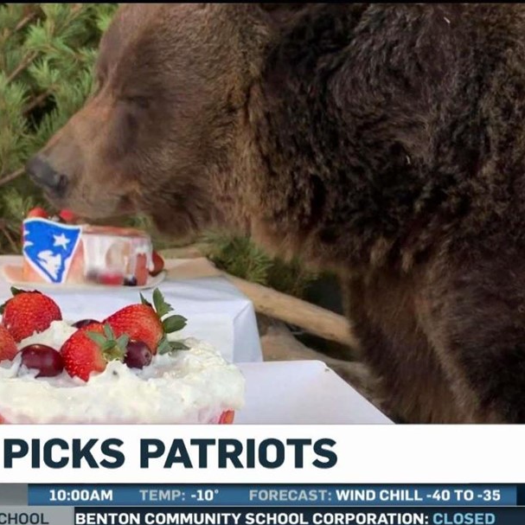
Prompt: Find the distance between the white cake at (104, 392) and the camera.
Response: 38.3 in.

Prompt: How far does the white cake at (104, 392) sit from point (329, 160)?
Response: 11.7 in.

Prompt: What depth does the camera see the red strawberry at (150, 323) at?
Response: 40.7 in.

